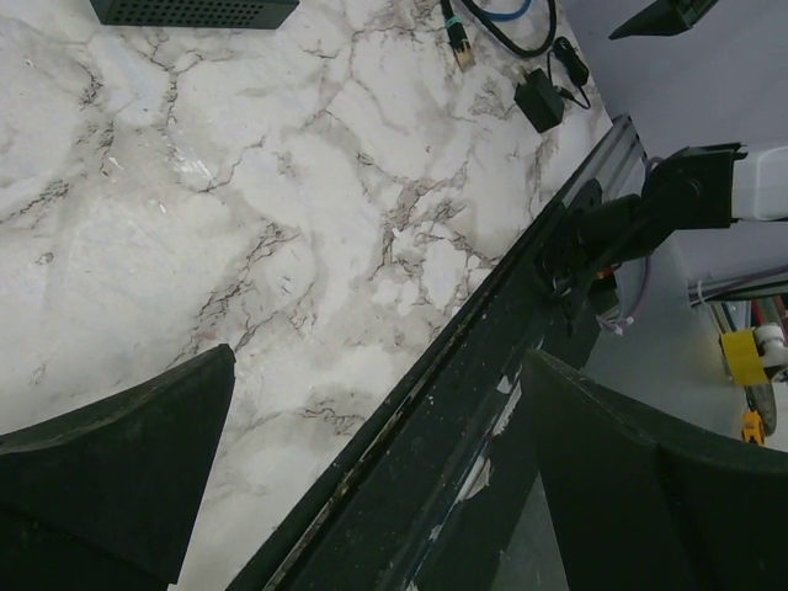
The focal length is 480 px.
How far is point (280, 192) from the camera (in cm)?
26.0
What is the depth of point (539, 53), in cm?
52.7
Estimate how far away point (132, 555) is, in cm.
9.4
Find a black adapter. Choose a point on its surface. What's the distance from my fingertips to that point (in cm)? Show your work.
Where the fingertips would meet: pixel (376, 362), depth ≈ 14.9 cm
Black adapter: pixel (537, 99), depth ≈ 46.5 cm
Forward = object depth - fingertip depth = 46.5 - 14.9 = 31.6 cm
Right of the fingertips ≈ 14.2 cm
Down from the fingertips ≈ -21.5 cm
Total distance = √(forward² + right² + down²) = √(31.6² + 14.2² + (-21.5)²) = 40.8 cm
